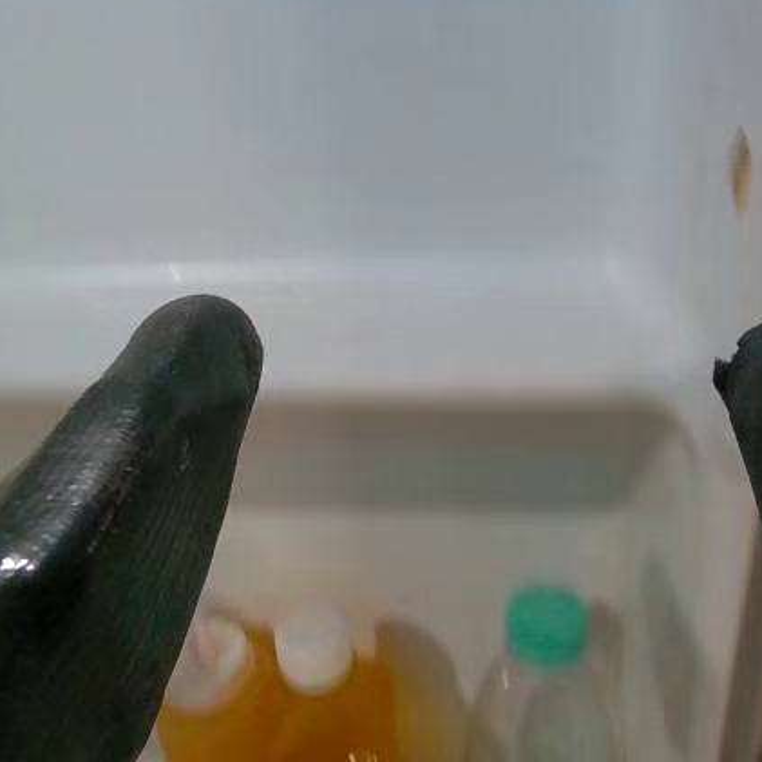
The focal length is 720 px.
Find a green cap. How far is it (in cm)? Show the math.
Position in the image: (547, 618)
Edges: (505, 627), (587, 627)
Apparent size = 587 − 505 = 82 px
Actual size ≈ 2.9 cm
Distance from the camera = focal length × actual size / apparent size = 720 × 2.9 / 82 = 25.5 cm
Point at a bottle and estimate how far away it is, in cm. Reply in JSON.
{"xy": [538, 712], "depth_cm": 27.7}
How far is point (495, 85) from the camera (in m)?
0.207
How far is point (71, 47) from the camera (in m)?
0.217
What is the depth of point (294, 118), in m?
0.217
